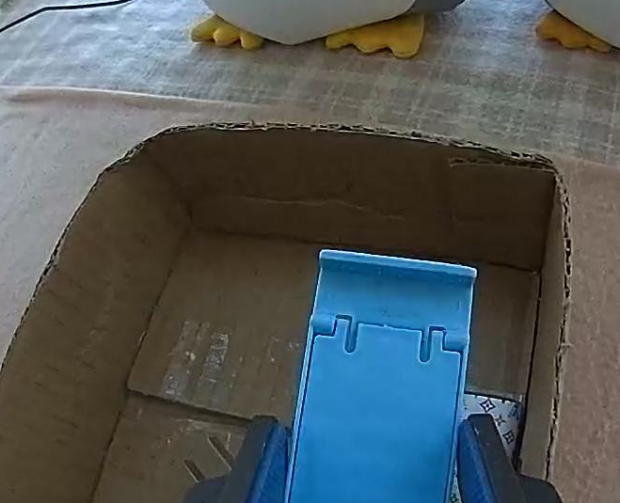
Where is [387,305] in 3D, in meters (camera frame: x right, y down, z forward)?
(0.017, 0.012, 0.124)

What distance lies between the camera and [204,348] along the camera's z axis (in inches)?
8.88

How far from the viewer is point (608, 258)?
0.207 meters

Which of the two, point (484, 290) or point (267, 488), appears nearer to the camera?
point (267, 488)

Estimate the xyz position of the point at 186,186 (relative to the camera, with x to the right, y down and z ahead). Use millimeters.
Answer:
(-52, -28, 242)

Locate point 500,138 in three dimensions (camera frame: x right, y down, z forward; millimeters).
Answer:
(87, -53, 254)

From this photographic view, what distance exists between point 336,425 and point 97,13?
1.438 feet

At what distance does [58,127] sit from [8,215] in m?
0.069

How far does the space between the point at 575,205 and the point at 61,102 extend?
33.1 cm

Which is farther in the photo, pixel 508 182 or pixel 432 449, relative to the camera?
pixel 508 182

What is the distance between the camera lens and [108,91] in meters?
0.355

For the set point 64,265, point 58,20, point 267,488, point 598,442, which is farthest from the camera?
point 58,20

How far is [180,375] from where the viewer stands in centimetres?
22.2

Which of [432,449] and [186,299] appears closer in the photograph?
[432,449]

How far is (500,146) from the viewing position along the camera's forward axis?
9.90 inches

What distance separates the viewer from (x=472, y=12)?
0.312 m

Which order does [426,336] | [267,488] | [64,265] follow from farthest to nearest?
[64,265] → [426,336] → [267,488]

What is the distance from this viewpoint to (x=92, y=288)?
21.3 cm

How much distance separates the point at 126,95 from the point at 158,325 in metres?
0.178

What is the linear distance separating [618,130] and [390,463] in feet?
0.678

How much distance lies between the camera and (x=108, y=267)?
0.720ft

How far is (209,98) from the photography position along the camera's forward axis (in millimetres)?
324

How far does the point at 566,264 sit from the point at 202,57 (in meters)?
0.279
